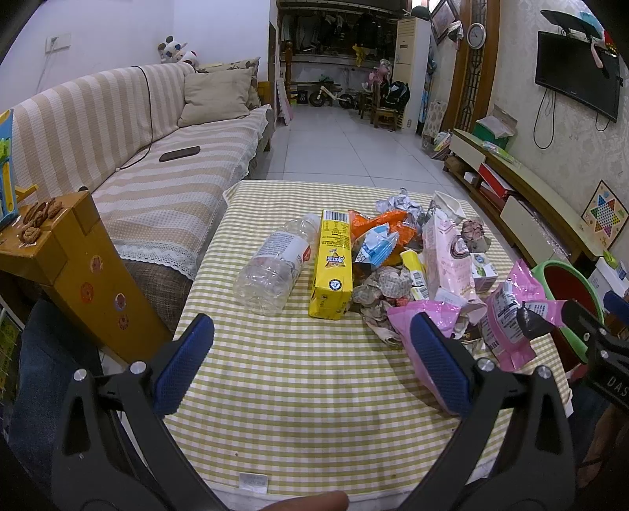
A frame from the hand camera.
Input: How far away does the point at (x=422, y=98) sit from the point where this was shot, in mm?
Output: The depth is 2490 millimetres.
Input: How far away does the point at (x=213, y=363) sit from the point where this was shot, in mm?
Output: The depth is 206 millimetres.
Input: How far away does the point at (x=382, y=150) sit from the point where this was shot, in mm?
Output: The depth is 2096 millimetres.
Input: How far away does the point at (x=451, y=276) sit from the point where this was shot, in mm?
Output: The depth is 217 millimetres.
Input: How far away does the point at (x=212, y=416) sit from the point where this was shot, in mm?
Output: The depth is 165 millimetres.
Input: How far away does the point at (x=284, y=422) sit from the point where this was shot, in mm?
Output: The depth is 171 millimetres.
